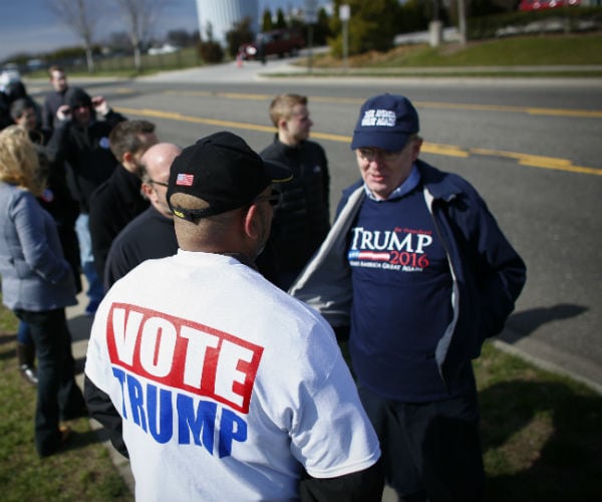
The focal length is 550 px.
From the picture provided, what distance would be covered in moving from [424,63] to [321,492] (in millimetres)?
26315

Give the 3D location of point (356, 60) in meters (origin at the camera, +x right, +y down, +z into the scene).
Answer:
(2.98, -10.19, 29.27)

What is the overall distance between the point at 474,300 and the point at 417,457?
85 cm

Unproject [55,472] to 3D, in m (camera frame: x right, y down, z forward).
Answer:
(-1.49, 1.34, 3.32)

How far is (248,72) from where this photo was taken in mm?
31078

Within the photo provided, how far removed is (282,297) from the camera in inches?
55.0

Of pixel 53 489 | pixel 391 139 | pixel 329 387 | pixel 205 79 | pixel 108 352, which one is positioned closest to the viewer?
pixel 329 387

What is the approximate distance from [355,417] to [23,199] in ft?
8.61

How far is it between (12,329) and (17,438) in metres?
1.77

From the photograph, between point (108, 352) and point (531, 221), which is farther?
point (531, 221)

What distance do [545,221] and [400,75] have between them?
666 inches

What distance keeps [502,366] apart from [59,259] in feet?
10.0

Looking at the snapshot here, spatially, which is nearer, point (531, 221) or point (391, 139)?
point (391, 139)

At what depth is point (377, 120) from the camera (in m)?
2.62

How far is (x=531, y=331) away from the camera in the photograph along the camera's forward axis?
14.7 feet

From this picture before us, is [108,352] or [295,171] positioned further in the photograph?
[295,171]

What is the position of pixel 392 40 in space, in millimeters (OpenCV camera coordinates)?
(5294, -12122, 31500)

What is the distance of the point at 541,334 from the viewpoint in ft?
14.5

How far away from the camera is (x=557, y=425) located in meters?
3.27

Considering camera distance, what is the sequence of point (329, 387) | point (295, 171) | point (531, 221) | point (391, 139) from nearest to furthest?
1. point (329, 387)
2. point (391, 139)
3. point (295, 171)
4. point (531, 221)

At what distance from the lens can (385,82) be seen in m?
21.3

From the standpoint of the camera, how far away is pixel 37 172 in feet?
10.9

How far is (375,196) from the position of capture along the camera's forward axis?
107 inches
